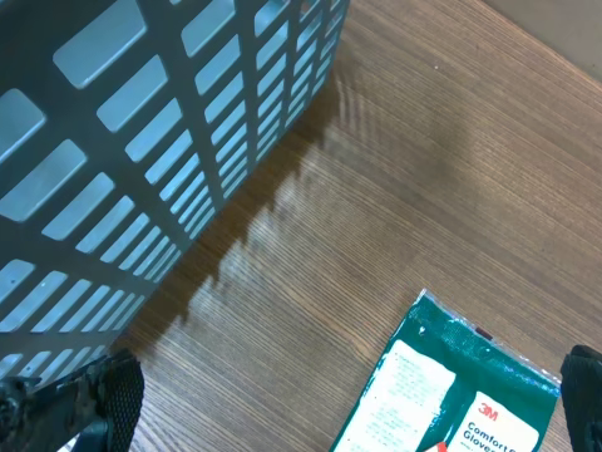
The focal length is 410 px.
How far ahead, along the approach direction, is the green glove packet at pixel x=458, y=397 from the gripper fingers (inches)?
5.7 inches
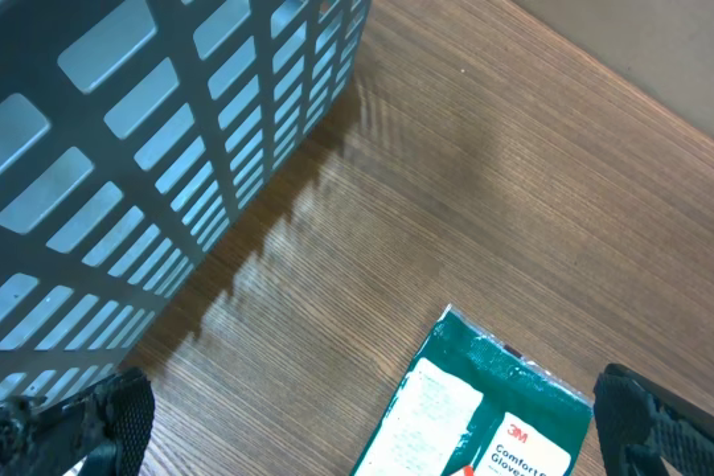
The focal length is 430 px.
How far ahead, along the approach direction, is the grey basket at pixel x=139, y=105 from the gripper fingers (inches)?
2.4 inches
